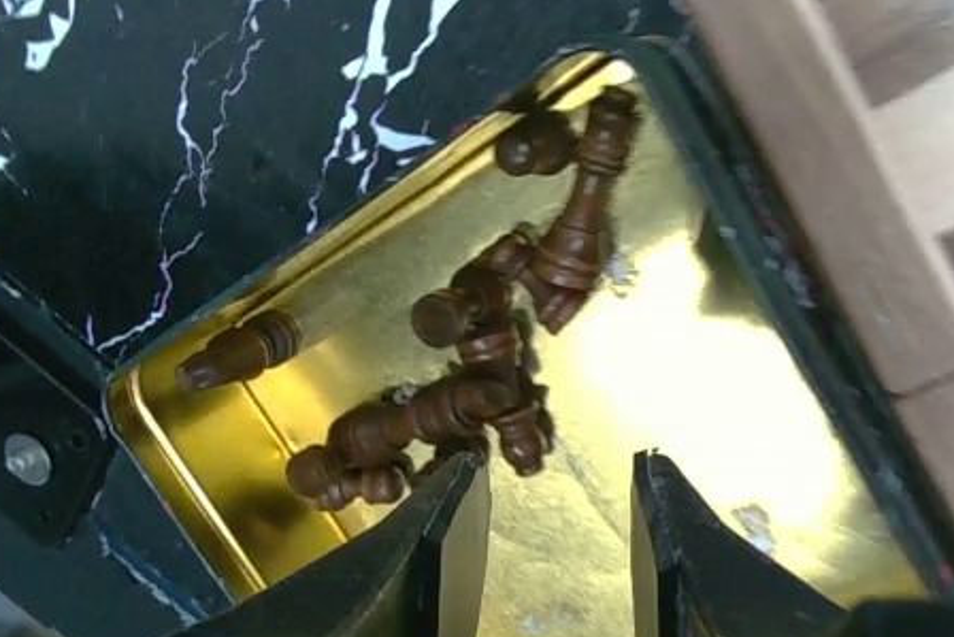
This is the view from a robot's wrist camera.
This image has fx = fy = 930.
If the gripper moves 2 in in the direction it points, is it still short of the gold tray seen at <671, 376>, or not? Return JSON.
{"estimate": true}
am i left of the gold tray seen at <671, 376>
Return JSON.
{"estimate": true}
